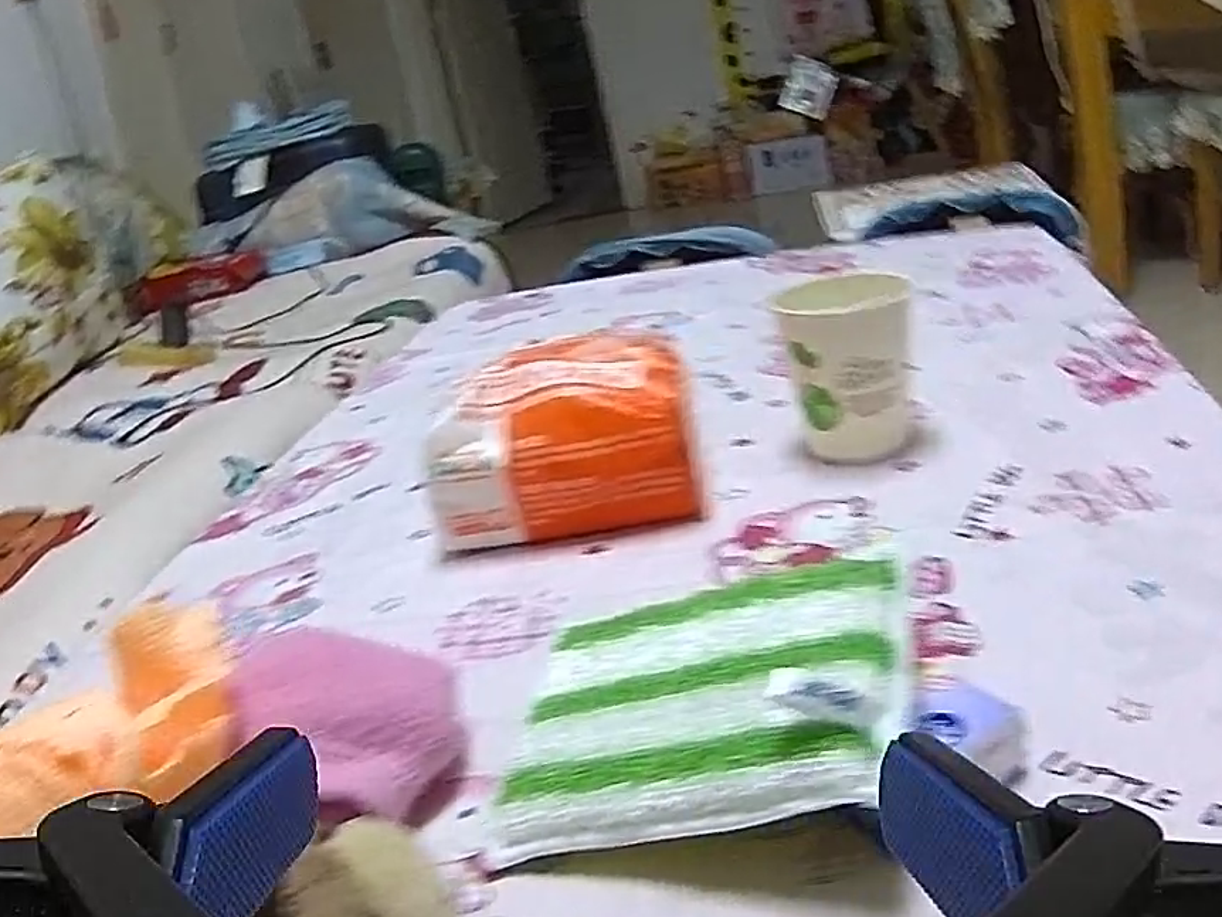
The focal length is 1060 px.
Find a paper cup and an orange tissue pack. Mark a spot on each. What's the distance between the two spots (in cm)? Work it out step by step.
Paper cup: pixel (845, 326), depth ~ 44.5 cm
Orange tissue pack: pixel (570, 435), depth ~ 44.1 cm
Difference in the image plane ~ 12.8 cm
Depth difference = 44.5 - 44.1 = 0.4 cm
Distance = sqrt(difference in the image plane**2 + depth difference**2) = sqrt(12.8**2 + 0.4**2) = 12.8 cm
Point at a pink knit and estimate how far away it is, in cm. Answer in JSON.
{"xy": [380, 717], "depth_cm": 30.4}
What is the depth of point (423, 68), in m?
3.888
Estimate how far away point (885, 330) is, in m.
0.448
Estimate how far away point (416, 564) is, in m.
0.475
